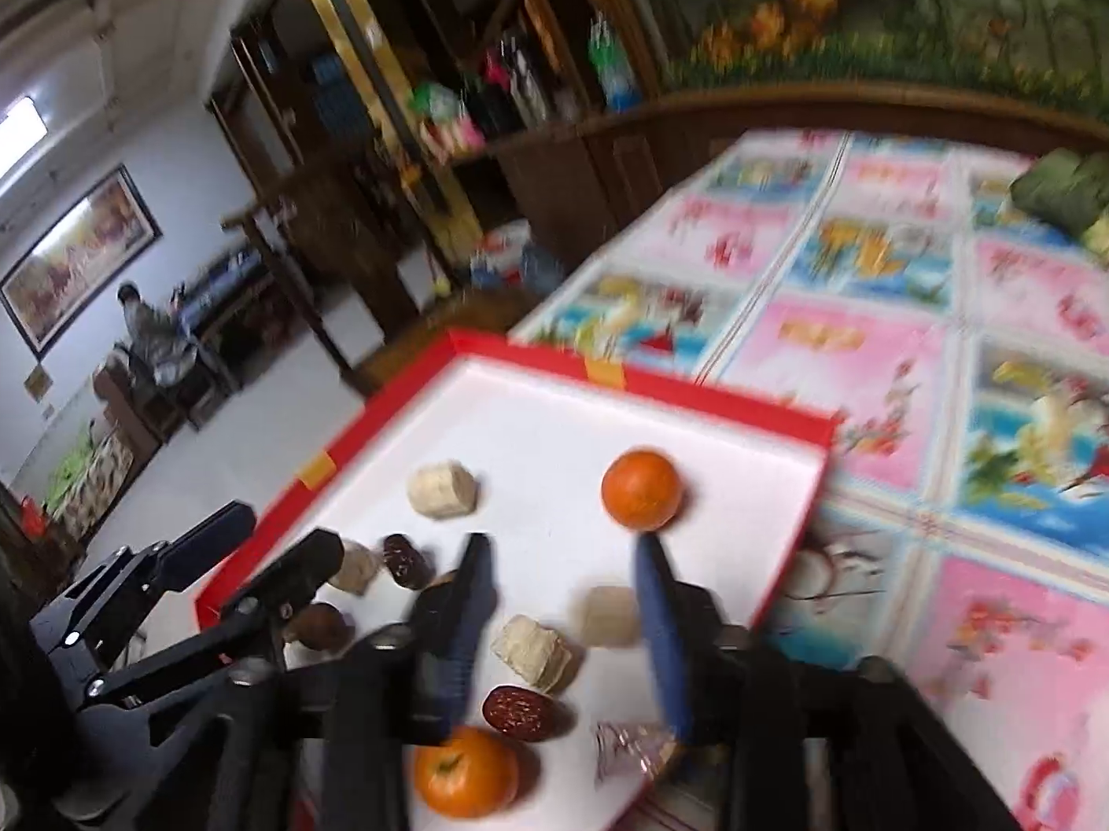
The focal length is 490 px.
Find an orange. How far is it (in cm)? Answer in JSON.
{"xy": [642, 488], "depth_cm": 18.3}
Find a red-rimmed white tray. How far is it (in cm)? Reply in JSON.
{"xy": [536, 424], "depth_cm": 27.3}
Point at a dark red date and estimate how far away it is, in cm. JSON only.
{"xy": [524, 715], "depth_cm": 14.2}
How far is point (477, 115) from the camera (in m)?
1.437
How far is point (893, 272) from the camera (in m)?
0.273
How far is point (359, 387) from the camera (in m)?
1.044
